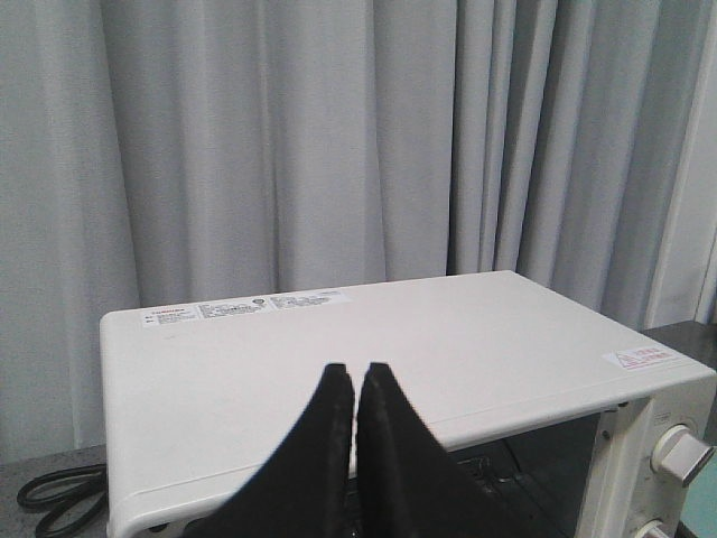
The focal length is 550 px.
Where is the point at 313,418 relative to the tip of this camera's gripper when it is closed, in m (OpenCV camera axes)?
(-0.007, -0.006, -0.029)

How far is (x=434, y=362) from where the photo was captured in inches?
13.48

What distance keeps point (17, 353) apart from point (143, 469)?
374mm

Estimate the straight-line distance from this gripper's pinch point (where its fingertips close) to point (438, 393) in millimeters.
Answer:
201

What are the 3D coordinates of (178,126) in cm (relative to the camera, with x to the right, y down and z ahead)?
(-17.1, -11.4, 52.7)

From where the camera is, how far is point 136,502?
214mm

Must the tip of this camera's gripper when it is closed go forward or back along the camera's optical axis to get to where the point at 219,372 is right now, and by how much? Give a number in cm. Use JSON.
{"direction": "forward", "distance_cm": 19.7}

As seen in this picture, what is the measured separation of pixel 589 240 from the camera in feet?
2.755

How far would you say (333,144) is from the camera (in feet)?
1.911

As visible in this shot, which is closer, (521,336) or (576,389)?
(576,389)

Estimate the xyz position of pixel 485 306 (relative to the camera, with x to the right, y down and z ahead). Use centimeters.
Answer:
(10.1, 4.8, 44.3)

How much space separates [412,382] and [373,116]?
353 millimetres

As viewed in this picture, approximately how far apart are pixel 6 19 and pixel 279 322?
13.17 inches

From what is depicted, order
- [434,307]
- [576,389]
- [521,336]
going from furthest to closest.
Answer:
[434,307]
[521,336]
[576,389]

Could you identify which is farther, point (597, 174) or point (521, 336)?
point (597, 174)

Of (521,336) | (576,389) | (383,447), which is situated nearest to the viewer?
(383,447)

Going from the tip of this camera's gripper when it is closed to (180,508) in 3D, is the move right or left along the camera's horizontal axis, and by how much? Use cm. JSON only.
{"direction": "left", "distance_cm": 6.8}

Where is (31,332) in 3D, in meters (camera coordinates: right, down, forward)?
(-0.309, 0.081, 0.526)

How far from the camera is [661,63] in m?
0.830

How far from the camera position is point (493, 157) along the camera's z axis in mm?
704

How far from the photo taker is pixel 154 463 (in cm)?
23.7

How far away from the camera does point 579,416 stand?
1.010 ft

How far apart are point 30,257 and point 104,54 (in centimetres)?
19.6

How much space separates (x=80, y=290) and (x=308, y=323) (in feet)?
0.761

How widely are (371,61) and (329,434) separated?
54.0 cm

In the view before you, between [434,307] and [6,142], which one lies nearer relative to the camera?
[434,307]

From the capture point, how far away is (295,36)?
21.69 inches
